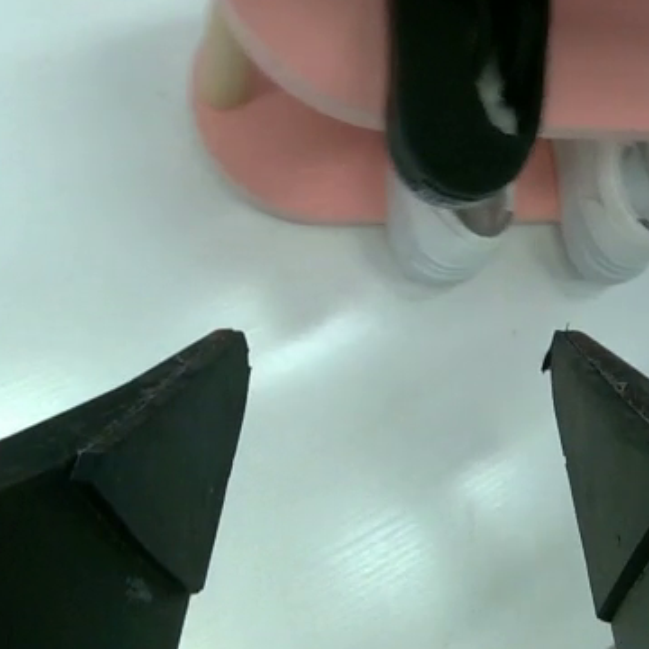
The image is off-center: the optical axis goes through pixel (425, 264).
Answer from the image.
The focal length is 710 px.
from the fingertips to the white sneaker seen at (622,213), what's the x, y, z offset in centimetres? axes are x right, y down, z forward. (14.0, -5.1, 33.0)
